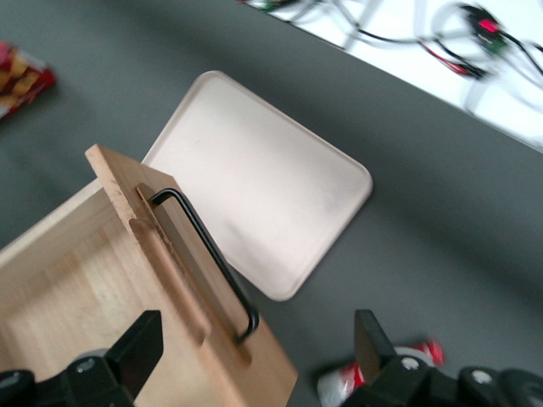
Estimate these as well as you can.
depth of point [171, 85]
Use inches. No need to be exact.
25
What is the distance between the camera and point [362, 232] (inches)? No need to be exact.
21
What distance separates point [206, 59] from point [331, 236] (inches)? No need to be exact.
16
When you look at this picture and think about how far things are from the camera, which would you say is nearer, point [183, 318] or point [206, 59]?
point [183, 318]
